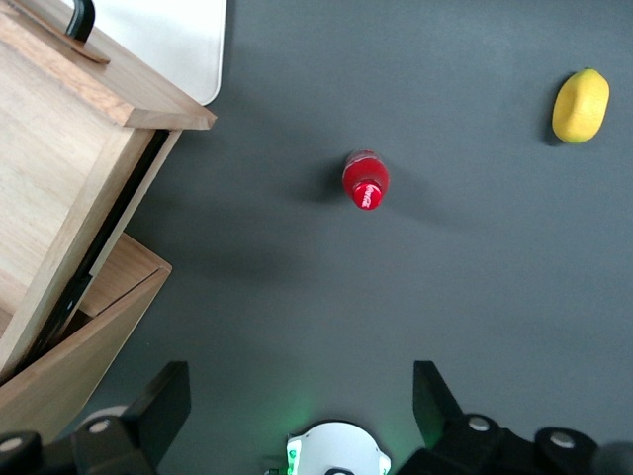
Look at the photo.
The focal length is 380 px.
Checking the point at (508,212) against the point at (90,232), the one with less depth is the point at (90,232).
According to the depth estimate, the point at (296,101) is 20 in from the camera.
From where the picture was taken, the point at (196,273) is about 24 in away.
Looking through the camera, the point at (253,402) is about 27 in away.
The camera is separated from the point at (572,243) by 21 in.
